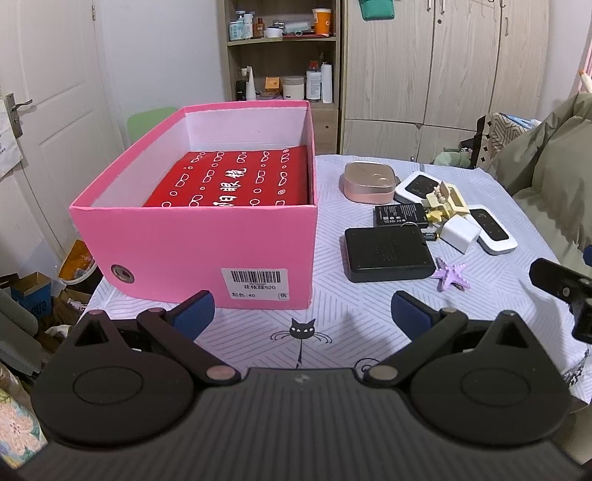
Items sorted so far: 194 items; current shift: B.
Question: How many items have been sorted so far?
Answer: So far, 194 items have been sorted.

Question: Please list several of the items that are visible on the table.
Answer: Pink box, red patterned item, black rectangular case, pale pink case, purple star, white devices with black panels

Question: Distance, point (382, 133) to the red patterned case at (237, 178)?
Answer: about 98.3 cm

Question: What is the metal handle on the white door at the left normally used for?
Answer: Opening and closing the door

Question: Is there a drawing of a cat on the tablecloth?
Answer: Yes, there is.

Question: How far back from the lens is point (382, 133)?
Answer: about 115.4 cm

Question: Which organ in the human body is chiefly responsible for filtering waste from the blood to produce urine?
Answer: The kidneys filter waste from the blood to produce urine.

